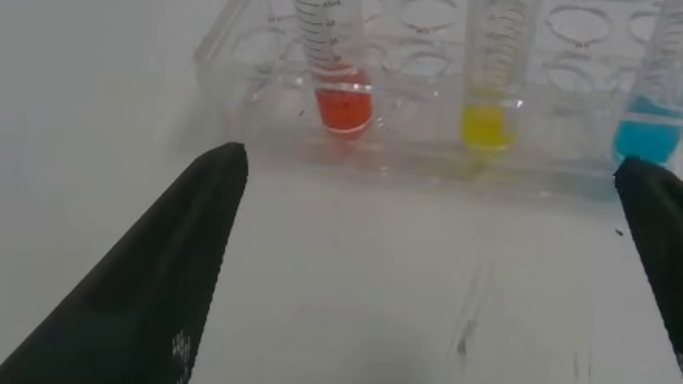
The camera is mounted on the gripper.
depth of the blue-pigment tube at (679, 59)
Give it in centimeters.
Around 18.4 centimeters.
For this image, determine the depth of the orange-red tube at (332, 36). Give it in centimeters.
Looks like 21.3 centimeters.
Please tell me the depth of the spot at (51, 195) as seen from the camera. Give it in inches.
12.0 inches or so.
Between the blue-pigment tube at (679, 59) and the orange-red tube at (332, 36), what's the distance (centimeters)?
Approximately 14.1 centimeters.
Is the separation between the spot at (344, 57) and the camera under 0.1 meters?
No
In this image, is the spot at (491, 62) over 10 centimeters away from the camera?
Yes
